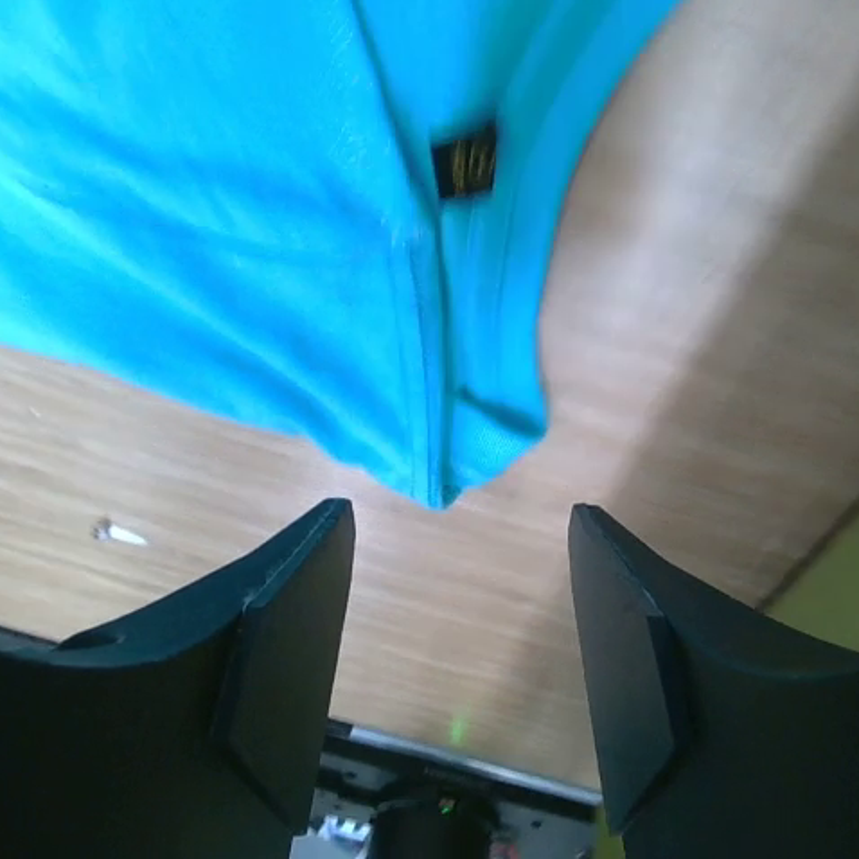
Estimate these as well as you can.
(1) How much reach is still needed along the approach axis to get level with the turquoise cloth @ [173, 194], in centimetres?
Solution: 8.3 cm.
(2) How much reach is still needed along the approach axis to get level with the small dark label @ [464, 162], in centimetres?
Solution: 7.2 cm.
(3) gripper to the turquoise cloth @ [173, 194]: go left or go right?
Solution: Left.
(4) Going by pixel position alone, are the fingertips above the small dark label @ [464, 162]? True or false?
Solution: False.
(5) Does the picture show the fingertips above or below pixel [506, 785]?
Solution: Above.
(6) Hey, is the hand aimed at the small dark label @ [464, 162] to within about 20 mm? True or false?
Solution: False.
